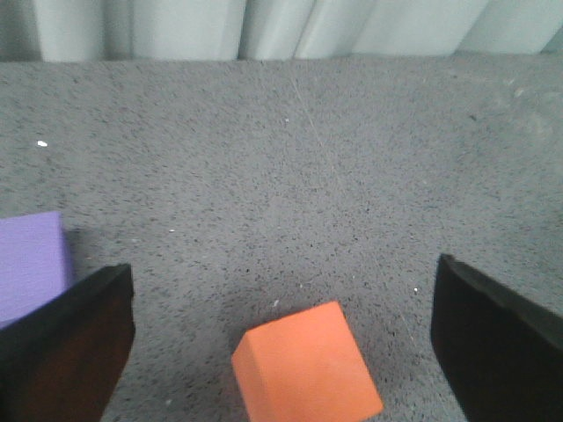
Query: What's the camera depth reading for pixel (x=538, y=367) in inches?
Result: 2.7 inches
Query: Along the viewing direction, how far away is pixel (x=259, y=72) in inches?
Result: 18.1 inches
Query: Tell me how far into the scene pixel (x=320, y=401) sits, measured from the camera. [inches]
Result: 8.7 inches
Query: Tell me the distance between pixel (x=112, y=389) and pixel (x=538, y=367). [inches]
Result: 3.1 inches
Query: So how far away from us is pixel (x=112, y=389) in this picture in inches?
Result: 3.4 inches
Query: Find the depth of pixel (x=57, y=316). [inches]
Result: 2.9 inches
